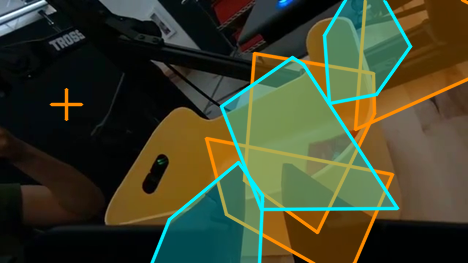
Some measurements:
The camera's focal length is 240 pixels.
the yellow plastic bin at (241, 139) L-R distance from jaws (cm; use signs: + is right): -0.2
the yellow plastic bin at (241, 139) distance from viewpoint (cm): 34.7
